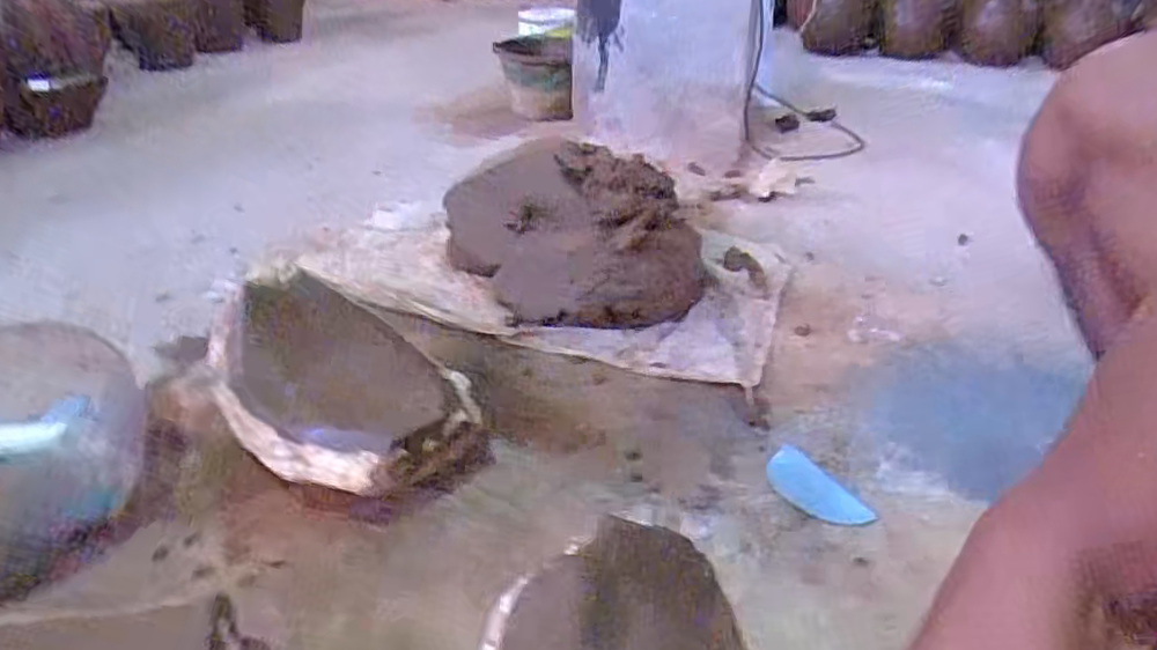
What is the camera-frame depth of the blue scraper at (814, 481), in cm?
71.5
